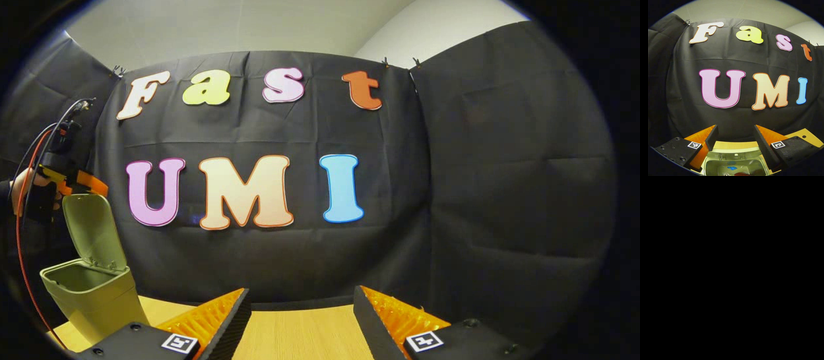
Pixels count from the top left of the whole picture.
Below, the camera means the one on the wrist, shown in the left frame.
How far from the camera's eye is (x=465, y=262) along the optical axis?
2.437 feet

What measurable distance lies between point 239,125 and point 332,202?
535 mm

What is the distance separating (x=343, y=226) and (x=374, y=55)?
2143 mm

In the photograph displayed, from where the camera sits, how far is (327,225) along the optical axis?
84.3 centimetres

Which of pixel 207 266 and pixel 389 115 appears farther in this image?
pixel 389 115

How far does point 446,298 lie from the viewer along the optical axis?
2.533 ft

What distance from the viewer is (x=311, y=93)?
38.10 inches

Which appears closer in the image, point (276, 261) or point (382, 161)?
point (276, 261)

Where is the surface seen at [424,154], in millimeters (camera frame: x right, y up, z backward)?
(524, 157, -1006)

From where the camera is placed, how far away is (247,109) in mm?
892

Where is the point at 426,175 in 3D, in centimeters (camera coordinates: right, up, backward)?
(52.3, 4.1, -98.4)

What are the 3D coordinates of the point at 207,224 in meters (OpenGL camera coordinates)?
(-0.433, -0.181, -0.745)

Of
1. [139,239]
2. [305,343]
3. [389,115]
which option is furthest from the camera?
[389,115]

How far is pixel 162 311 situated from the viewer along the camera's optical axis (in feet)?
1.536

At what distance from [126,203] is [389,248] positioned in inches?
46.37

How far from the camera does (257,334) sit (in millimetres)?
446

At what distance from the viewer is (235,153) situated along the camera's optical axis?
0.829m

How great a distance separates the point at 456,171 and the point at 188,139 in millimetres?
1172

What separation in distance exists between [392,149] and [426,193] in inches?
11.47

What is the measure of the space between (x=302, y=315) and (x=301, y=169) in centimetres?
62.4

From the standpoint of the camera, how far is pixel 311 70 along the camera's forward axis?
100.9cm

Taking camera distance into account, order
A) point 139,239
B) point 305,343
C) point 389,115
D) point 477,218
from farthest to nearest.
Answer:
1. point 389,115
2. point 477,218
3. point 139,239
4. point 305,343

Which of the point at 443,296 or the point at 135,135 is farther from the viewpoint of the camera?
the point at 443,296
